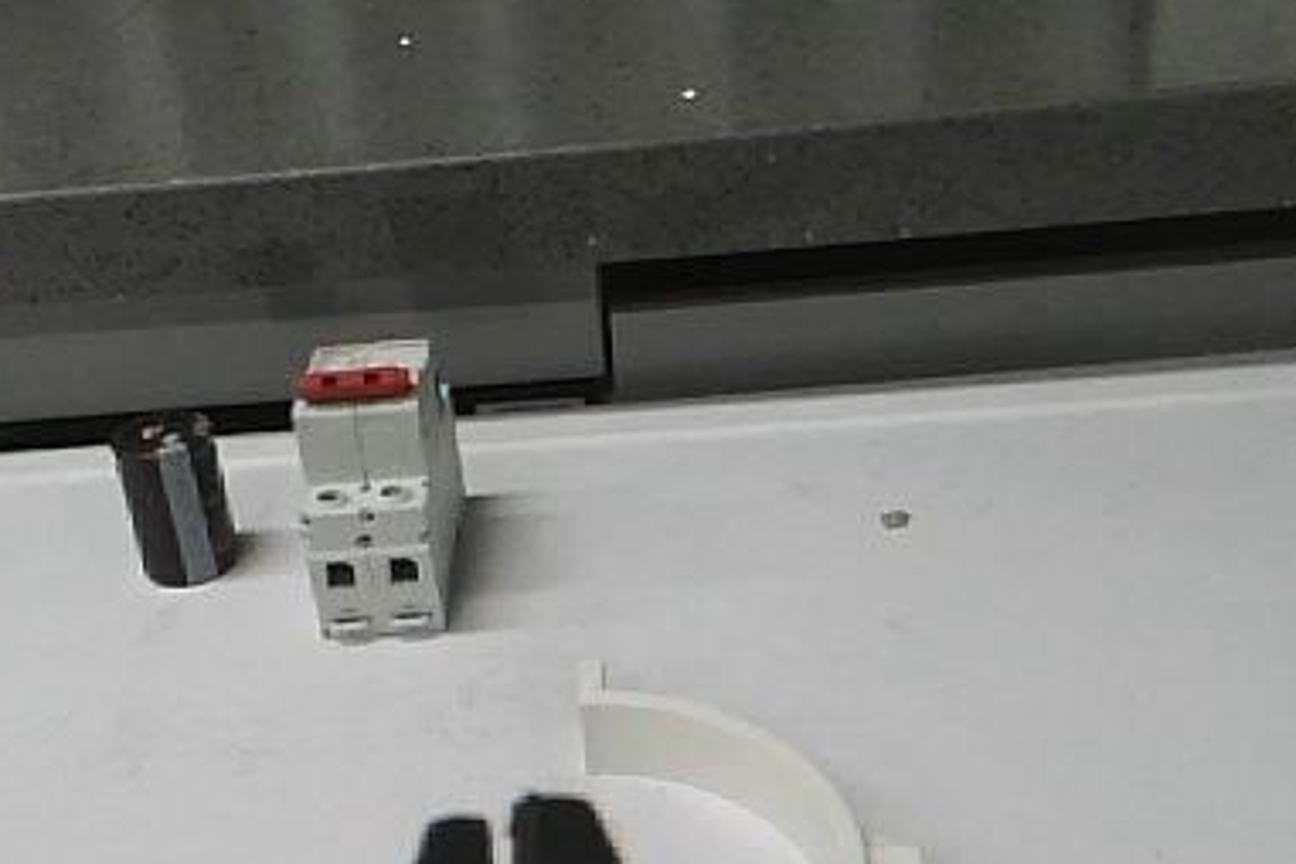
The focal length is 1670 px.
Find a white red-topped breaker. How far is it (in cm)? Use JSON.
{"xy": [372, 498], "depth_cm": 45.4}
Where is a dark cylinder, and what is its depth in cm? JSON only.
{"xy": [171, 505], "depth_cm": 49.5}
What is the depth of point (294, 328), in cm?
58.2
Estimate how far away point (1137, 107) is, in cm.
50.1
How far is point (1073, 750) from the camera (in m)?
0.39
